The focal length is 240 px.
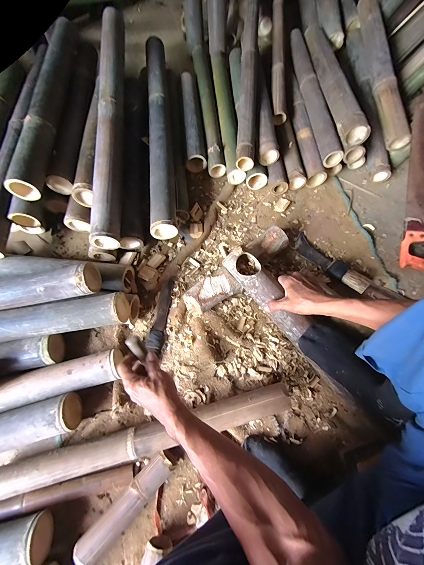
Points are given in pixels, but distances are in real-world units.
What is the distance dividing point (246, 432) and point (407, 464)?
312 millimetres

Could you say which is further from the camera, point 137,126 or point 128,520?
point 137,126

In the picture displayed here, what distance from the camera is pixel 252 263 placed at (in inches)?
24.52

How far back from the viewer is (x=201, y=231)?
28.76 inches

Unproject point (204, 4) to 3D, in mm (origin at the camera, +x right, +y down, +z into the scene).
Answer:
(-29, -1089, 937)

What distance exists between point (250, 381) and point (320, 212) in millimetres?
558

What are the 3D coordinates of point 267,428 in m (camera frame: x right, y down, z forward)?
(0.129, 0.343, 0.560)

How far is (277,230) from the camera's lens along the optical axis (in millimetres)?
667

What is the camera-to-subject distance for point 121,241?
0.638 m

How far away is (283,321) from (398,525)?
0.359 meters

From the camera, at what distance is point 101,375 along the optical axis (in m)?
0.551

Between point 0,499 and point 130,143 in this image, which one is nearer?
point 0,499

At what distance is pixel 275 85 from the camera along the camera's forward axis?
0.827m

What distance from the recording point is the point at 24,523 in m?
0.464

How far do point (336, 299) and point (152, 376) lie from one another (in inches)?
14.63

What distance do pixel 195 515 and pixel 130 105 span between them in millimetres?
1117

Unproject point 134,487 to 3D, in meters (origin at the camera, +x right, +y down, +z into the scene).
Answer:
(-0.159, 0.419, 0.490)

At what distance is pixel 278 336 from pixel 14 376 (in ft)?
2.078

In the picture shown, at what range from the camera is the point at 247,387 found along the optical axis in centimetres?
59.8

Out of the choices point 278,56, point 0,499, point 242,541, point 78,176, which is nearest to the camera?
point 242,541

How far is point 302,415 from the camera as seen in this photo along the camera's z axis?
569 mm

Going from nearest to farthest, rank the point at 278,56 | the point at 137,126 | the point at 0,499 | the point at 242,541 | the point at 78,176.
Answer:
1. the point at 242,541
2. the point at 0,499
3. the point at 78,176
4. the point at 137,126
5. the point at 278,56
